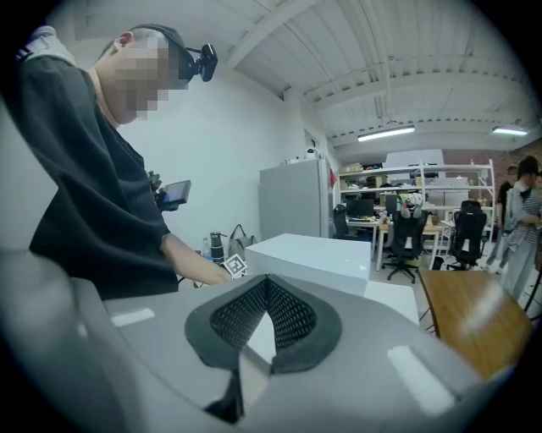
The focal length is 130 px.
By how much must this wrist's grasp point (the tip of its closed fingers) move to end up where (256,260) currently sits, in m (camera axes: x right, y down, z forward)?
(-0.047, 0.134, 0.370)

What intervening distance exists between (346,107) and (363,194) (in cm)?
255.9

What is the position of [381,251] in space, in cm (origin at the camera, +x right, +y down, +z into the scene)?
(177.5, 62.4, 162.4)

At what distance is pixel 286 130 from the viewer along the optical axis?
1.534 m

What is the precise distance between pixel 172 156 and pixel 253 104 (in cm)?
105.4

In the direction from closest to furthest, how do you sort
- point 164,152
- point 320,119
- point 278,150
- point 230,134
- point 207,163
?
1. point 164,152
2. point 207,163
3. point 230,134
4. point 278,150
5. point 320,119

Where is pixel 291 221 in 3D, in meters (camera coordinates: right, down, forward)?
(0.164, 0.072, 0.966)

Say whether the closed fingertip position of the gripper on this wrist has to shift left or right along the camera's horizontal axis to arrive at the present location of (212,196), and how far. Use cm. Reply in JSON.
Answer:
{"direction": "left", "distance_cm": 43.2}

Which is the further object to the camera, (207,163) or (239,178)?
(239,178)

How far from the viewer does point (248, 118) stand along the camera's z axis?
1.131m

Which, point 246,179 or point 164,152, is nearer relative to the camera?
point 164,152

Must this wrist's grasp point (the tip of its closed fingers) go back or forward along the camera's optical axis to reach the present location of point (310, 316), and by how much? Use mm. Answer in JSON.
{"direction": "back", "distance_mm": 49}

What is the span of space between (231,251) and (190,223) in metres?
0.362

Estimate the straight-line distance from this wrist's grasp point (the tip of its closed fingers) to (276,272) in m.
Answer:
0.340

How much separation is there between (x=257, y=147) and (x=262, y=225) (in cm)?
78.3

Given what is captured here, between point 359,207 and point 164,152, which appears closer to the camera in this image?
point 164,152

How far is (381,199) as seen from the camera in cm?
223.3

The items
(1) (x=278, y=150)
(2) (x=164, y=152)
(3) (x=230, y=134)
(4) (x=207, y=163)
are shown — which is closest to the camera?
(2) (x=164, y=152)

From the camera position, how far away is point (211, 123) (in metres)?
0.876

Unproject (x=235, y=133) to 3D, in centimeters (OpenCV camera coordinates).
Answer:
(-31.9, -72.1, 103.5)

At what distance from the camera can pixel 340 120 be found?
7.028ft

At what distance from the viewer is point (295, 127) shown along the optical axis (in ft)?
4.741

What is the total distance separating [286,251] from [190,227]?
704mm

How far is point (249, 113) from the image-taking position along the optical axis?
113.5 cm

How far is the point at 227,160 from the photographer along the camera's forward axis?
1.001 metres

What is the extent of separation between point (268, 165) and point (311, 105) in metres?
1.421

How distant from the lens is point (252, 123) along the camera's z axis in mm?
1168
